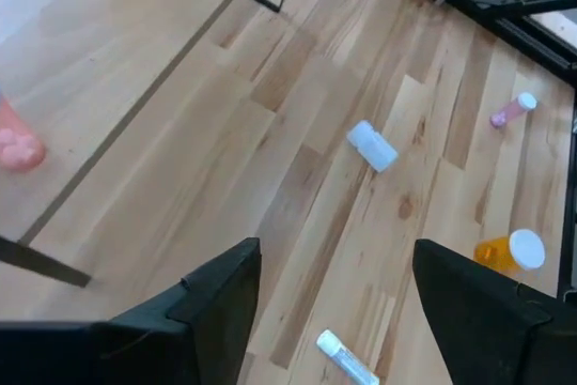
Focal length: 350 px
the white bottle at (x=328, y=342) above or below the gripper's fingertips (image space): below
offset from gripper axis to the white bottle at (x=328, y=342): 0.4 cm right / 19.8 cm down
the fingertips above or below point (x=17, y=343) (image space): above
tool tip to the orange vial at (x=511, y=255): 35.6 cm
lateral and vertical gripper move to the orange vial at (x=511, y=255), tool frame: 21.3 cm right / 14.1 cm down
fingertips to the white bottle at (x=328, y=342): 26.4 cm
